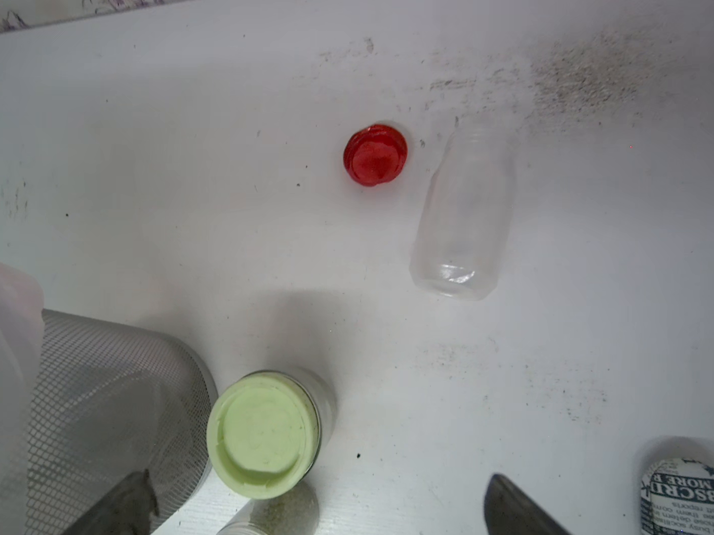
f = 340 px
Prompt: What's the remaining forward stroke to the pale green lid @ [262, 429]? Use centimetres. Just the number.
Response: 12.1

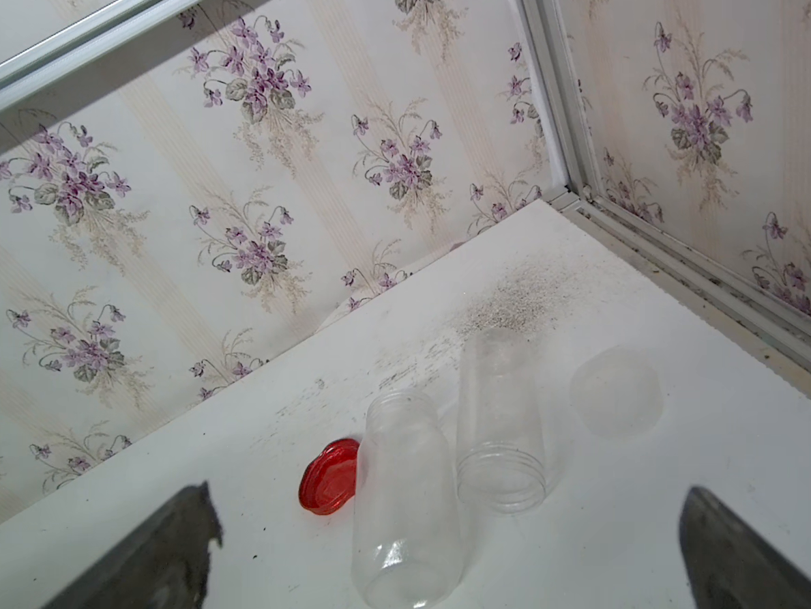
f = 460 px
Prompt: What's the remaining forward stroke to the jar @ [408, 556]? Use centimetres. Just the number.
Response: 11.2

